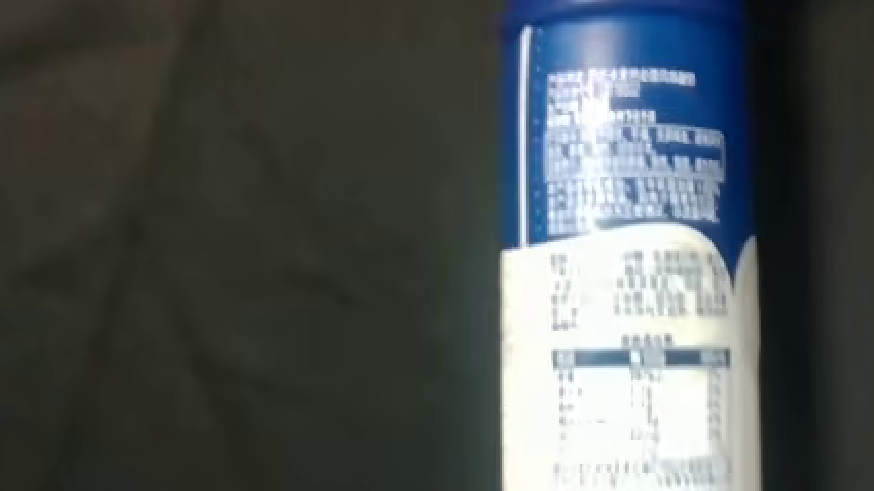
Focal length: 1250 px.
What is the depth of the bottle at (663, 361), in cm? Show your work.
Physical span ≈ 4.8 cm
Edge pixels: (501, 365), (758, 360)
Span in pixels = √((758 - 501)² + (365 - 360)²) = 257 px
Distance = focal length × physical span / span in pixels = 1250 × 4.8 / 257 = 23.3 cm
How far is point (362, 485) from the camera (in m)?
0.274
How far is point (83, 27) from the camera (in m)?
0.273
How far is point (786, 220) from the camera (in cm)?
26.5
